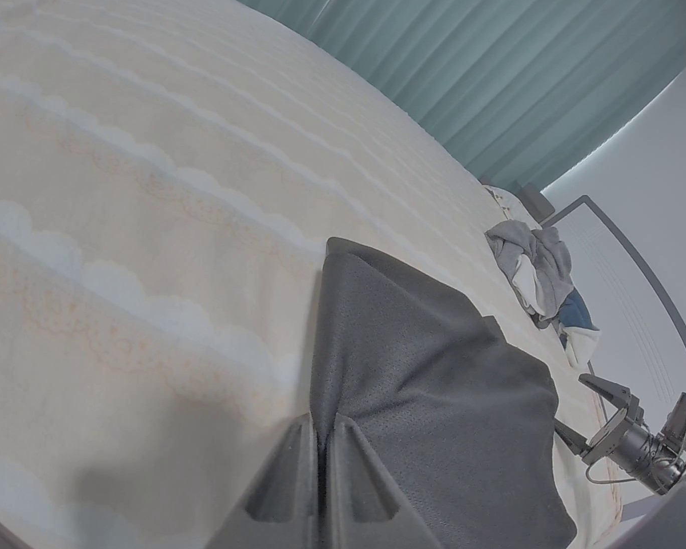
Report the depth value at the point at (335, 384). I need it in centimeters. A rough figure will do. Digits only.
10
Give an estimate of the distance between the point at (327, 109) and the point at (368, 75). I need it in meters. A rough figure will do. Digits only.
1.25
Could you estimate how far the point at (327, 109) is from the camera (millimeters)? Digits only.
336
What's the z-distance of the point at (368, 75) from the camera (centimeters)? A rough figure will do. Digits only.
123
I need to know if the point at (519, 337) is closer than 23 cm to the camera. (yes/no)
No.
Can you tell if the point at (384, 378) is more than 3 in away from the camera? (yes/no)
Yes.
